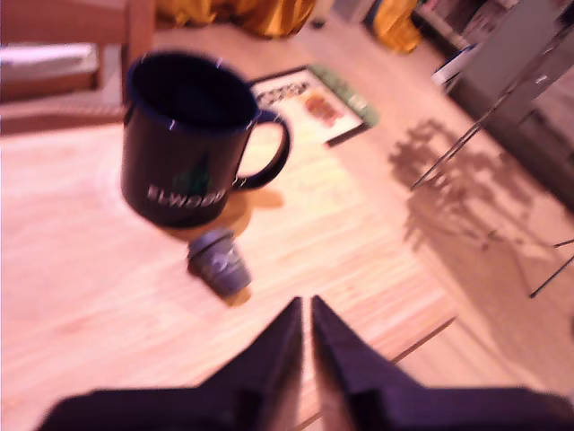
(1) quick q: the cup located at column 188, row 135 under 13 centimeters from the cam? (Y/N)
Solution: N
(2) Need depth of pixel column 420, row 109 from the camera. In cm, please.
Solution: Its depth is about 197.6 centimeters.
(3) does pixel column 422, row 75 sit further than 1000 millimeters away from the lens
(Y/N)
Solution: Y
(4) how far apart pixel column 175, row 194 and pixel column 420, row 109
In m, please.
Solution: Straight line: 1.921 meters.
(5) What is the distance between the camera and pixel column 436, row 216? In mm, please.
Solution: The depth is 1532 millimeters.
